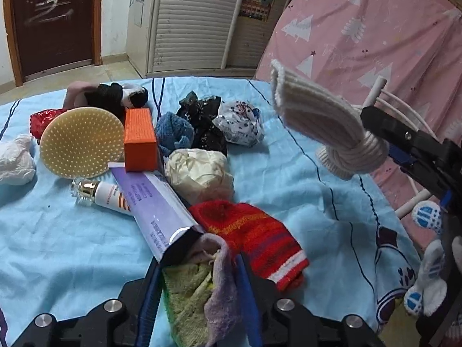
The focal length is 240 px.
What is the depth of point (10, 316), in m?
0.108
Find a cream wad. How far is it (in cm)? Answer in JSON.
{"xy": [199, 174], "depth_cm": 15.7}
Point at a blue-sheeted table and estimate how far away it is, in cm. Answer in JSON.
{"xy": [44, 241], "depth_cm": 14.7}
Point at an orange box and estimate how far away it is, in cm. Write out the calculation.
Pixel: (140, 140)
Opposite edges: (123, 140), (156, 139)
Size in the image = √((156 - 123)² + (140 - 139)²) = 33 px
True size ≈ 2.1 cm
Distance from the camera = focal length × true size / size in the image = 240 × 2.1 / 33 = 15.3 cm
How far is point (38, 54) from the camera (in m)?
1.492
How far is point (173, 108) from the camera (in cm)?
26.9
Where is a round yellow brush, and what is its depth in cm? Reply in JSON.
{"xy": [80, 142], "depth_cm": 17.8}
